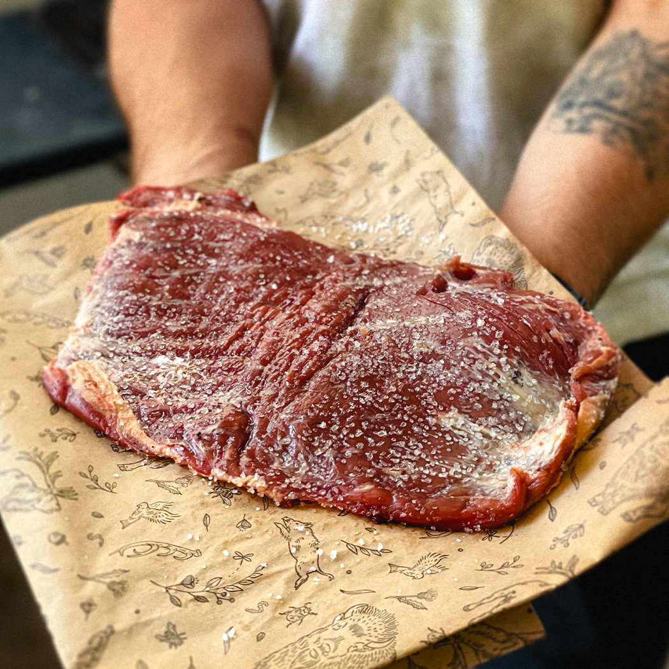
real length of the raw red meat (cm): 27.0
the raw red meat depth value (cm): 54.2
